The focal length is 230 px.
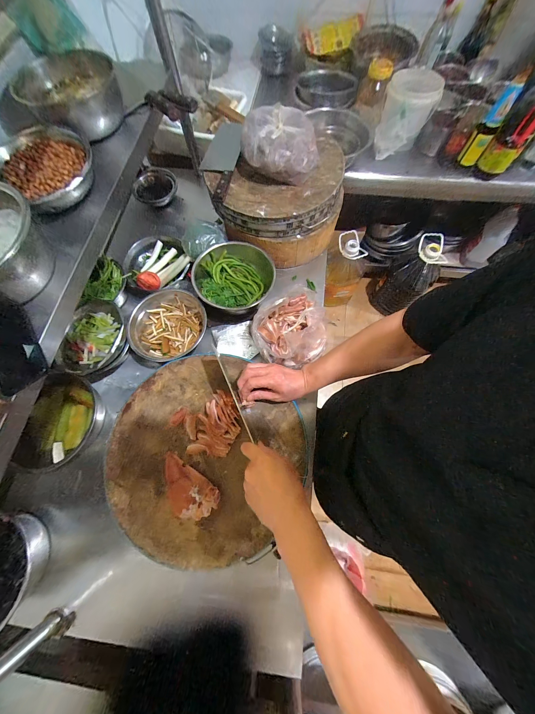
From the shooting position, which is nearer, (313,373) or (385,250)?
(313,373)

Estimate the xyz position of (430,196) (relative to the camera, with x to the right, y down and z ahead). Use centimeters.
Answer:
(72.2, -71.3, 103.8)

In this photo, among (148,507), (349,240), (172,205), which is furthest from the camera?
(349,240)

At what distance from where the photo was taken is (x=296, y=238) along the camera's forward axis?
2.276 feet

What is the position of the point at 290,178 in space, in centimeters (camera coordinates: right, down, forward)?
(6.4, -49.3, 64.5)

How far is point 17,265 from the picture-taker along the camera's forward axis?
1.414 ft

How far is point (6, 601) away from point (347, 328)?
168.9 cm

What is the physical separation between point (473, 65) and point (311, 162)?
4.341 feet

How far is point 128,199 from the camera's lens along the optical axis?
0.89m

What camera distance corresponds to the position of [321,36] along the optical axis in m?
1.34

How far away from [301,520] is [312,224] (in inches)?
28.25

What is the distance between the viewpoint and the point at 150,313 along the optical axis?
2.363 ft

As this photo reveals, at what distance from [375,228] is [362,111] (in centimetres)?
49.6

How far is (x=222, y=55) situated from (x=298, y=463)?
84.28 inches

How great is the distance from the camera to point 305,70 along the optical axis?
1.18 metres

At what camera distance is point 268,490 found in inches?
13.05

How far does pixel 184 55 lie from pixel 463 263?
1942 mm

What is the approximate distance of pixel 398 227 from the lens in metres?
1.33

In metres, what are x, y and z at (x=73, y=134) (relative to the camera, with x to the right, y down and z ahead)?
(-0.435, -0.499, 0.523)

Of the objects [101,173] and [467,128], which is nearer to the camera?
[101,173]

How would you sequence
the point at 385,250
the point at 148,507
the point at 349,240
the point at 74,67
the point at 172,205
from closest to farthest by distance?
the point at 148,507 → the point at 74,67 → the point at 172,205 → the point at 349,240 → the point at 385,250

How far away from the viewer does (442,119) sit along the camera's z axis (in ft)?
3.24

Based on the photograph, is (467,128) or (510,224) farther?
(510,224)
